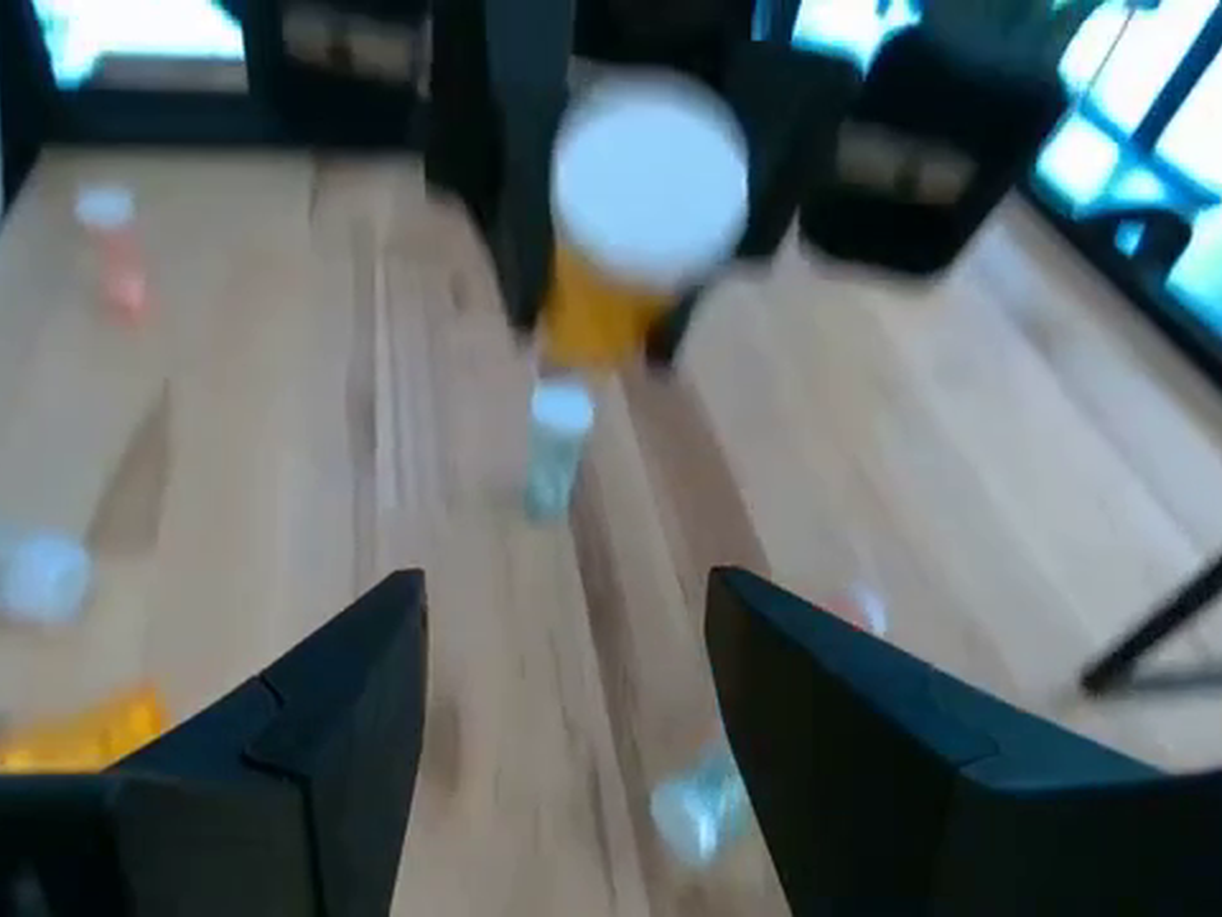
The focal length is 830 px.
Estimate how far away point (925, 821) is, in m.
0.061
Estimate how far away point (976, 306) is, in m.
0.531
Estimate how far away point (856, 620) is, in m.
0.353
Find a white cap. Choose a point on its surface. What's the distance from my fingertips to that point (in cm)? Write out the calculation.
Where the fingertips would meet: pixel (583, 603), depth ≈ 10.9 cm
White cap: pixel (647, 192), depth ≈ 11.2 cm
Ahead = object depth − fingertip depth = 11.2 − 10.9 = 0.3 cm
Right of the fingertips ≈ 0.9 cm
Down from the fingertips ≈ -5.5 cm
Straight-line distance = √(ahead² + right² + down²) = √(0.3² + 0.9² + (-5.5)²) = 5.6 cm
